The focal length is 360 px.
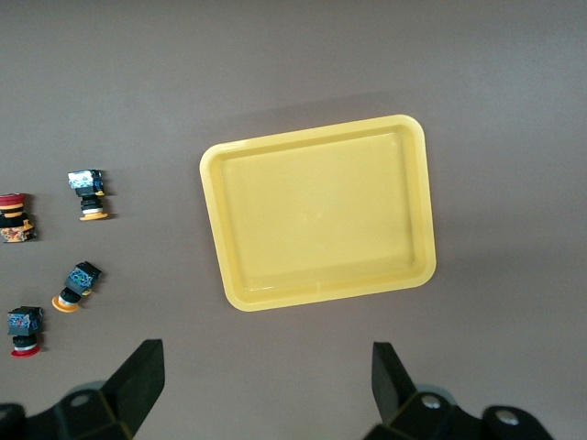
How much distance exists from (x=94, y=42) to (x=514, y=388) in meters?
0.884

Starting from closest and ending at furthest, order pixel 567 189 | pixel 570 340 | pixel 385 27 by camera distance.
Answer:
pixel 385 27
pixel 567 189
pixel 570 340

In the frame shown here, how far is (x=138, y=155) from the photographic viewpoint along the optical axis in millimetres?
551

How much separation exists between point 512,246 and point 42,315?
2.604 feet

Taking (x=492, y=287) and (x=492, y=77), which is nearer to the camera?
(x=492, y=77)

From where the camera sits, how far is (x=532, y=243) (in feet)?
1.858

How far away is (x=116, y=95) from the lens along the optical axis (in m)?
0.535

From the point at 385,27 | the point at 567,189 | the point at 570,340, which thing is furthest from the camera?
the point at 570,340

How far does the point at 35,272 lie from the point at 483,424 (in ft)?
2.279

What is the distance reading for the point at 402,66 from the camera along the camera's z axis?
521mm

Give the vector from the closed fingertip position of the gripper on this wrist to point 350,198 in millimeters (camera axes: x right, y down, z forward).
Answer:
(97, -96, 393)

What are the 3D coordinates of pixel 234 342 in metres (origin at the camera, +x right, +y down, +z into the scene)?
(-0.105, 0.207, 0.606)

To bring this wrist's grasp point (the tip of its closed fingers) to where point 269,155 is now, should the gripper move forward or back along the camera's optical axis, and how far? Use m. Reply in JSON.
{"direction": "forward", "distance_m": 0.384}

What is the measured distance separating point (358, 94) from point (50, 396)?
0.740 metres

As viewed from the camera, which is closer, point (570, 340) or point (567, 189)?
point (567, 189)

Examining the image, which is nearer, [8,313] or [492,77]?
[492,77]

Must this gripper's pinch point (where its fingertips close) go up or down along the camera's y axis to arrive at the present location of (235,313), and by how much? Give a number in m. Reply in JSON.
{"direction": "down", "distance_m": 0.096}

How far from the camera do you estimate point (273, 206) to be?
1.842 feet

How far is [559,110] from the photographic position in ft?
1.735

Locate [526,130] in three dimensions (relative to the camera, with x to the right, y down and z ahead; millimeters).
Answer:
(352, -138, 535)

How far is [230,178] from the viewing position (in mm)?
555

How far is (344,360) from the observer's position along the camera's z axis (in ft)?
1.997

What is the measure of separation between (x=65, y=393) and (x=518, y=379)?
800 mm

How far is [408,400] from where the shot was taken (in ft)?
0.357

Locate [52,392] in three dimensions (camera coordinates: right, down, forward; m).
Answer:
(-0.435, 0.307, 0.630)

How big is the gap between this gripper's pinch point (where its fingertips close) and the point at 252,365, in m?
0.492

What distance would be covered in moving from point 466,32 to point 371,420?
65.1 centimetres
